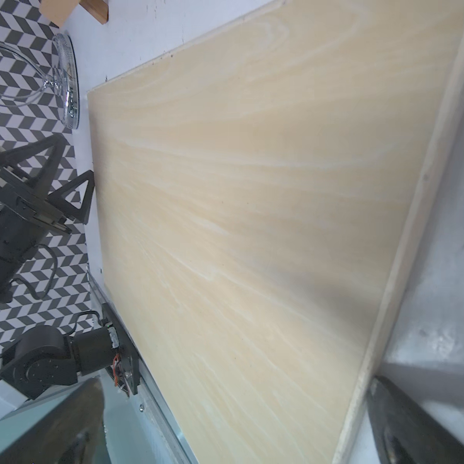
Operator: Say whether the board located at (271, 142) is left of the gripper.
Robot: No
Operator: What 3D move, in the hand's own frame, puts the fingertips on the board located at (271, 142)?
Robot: Right: 24 mm, up: 72 mm, forward: 58 mm
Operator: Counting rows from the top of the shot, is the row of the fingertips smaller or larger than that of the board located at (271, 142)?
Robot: Larger
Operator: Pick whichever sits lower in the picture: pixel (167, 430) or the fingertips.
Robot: Pixel (167, 430)
